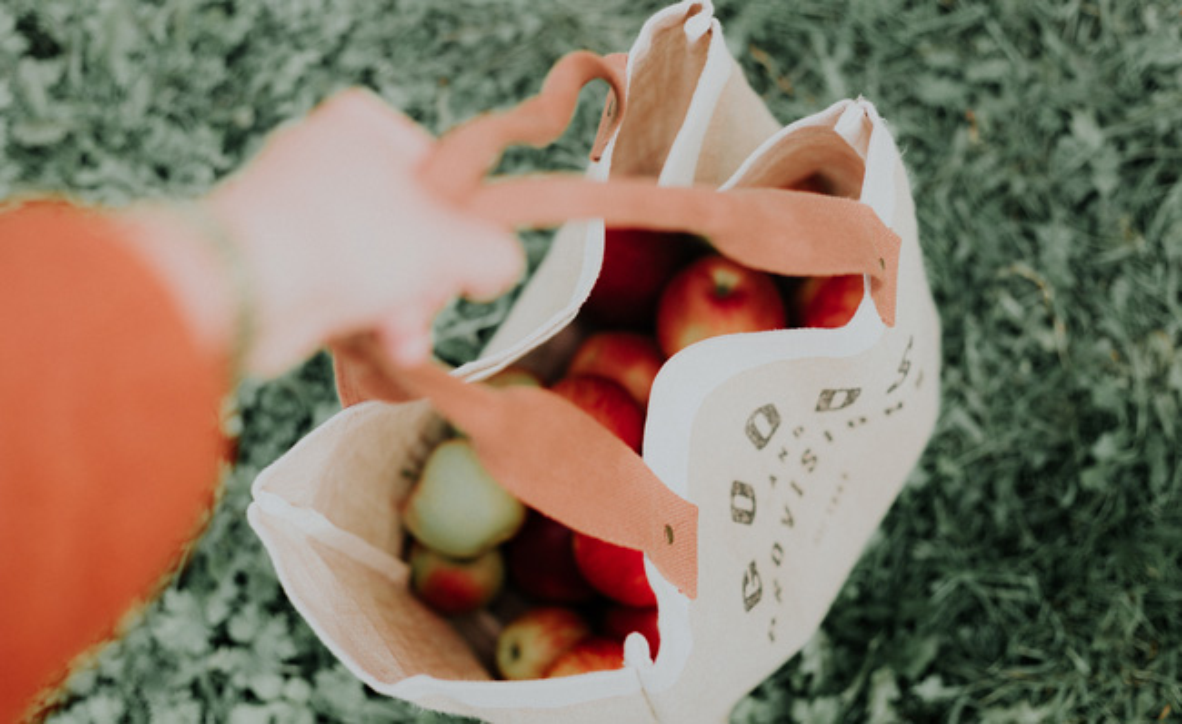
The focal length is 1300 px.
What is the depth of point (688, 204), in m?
0.52
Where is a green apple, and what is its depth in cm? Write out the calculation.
Location: (460, 504)
Opposite edges: (424, 464), (499, 543)
Size in pixels = √((499 - 424)² + (543 - 464)²) = 109 px
Physical size ≈ 6.3 cm
Depth = focal length · physical size / size in pixels = 1300 · 6.3 / 109 = 75.1 cm
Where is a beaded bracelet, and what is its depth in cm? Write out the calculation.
Location: (235, 279)
Opposite edges: (202, 204), (244, 375)
Size in pixels = √((244 - 202)² + (375 - 204)²) = 176 px
Physical size ≈ 6.1 cm
Depth = focal length · physical size / size in pixels = 1300 · 6.1 / 176 = 45.1 cm
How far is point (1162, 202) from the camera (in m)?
0.96
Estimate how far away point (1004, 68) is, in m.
1.00
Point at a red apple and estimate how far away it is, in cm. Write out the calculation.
Location: (715, 304)
Opposite edges: (657, 317), (779, 291)
Size in pixels = √((779 - 657)² + (317 - 291)²) = 125 px
Physical size ≈ 7.3 cm
Depth = focal length · physical size / size in pixels = 1300 · 7.3 / 125 = 75.9 cm
